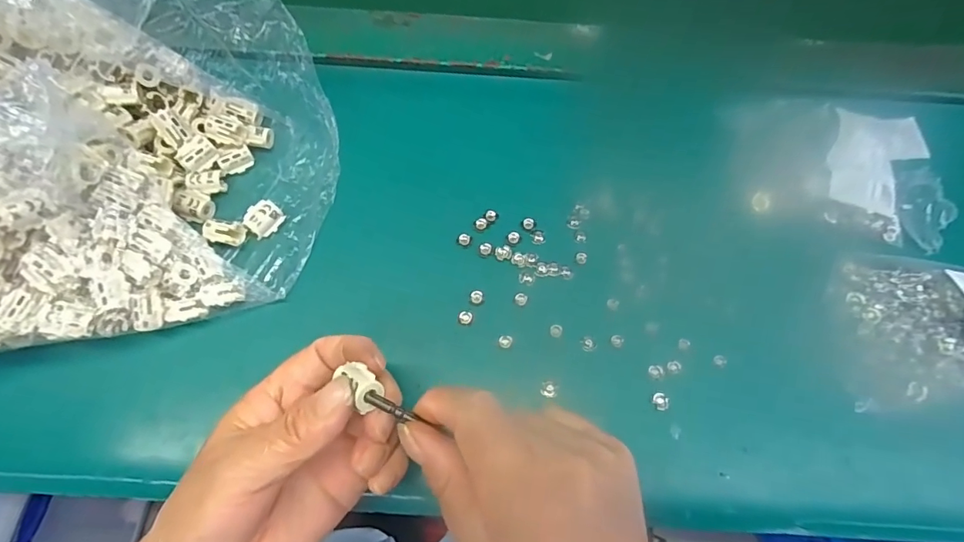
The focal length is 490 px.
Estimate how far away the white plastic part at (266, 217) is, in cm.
31.0
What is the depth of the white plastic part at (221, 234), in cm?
30.3
